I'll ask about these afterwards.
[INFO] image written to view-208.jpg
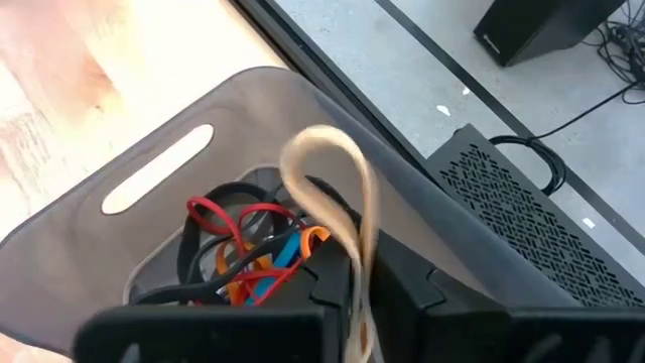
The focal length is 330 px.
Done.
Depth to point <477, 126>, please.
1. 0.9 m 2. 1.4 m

2

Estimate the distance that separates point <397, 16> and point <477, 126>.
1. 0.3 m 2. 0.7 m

2

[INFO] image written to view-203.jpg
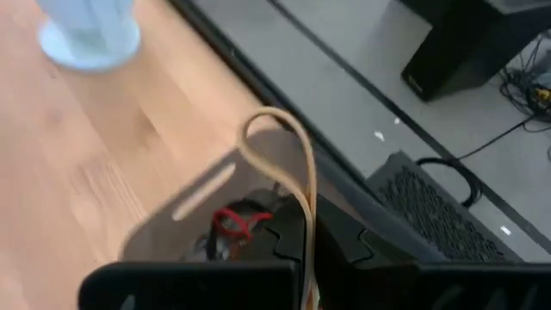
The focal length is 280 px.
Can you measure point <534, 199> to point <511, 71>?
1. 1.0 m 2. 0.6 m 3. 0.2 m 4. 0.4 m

1

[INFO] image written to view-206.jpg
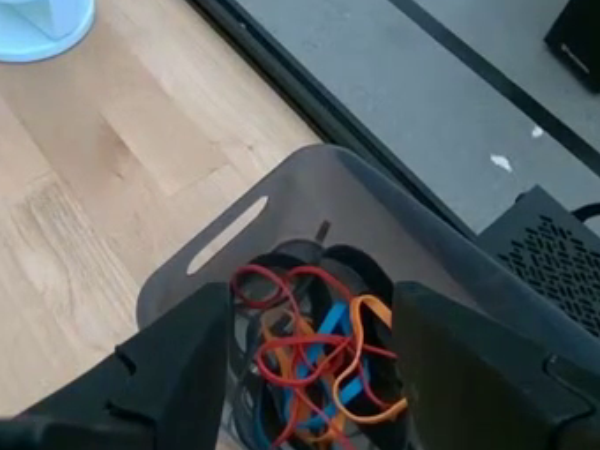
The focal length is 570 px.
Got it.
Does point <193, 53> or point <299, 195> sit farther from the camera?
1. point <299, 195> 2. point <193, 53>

2

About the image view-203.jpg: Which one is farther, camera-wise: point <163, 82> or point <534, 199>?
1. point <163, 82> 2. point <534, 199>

2

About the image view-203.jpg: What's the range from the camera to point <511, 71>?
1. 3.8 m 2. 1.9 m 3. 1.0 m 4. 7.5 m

2

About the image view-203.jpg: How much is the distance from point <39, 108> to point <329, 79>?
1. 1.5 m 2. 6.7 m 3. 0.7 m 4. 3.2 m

1

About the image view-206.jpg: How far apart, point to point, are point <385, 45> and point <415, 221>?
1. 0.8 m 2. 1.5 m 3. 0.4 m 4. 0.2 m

2

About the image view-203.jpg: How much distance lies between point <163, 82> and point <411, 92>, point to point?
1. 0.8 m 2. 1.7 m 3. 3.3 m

2

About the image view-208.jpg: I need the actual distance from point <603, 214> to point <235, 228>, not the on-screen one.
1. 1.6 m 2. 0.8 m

1

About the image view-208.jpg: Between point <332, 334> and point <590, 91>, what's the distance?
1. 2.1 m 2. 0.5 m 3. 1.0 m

1

